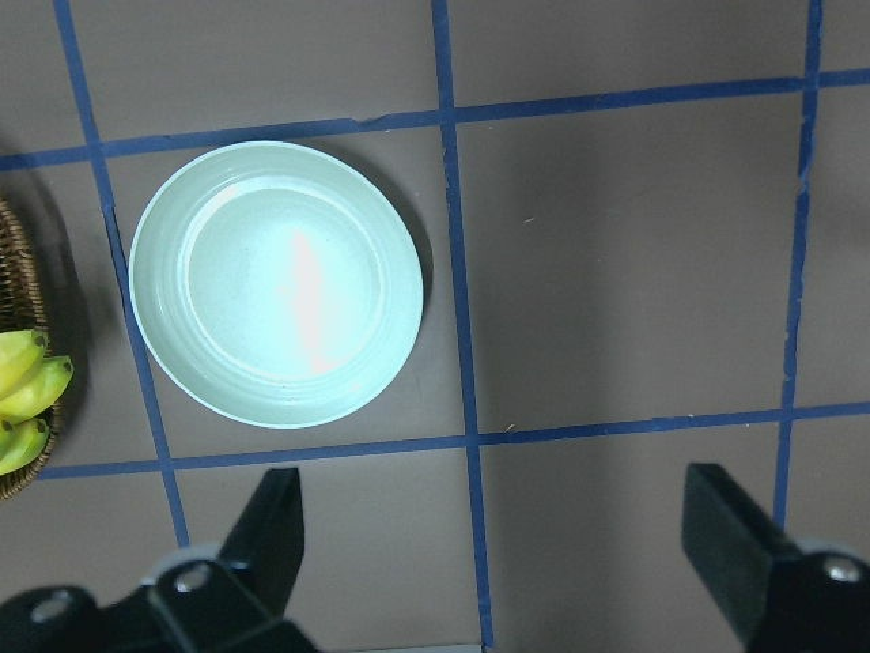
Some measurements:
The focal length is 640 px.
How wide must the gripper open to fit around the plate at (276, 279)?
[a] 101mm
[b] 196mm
[b] 196mm
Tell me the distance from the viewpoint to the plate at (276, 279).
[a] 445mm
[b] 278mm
[a] 445mm
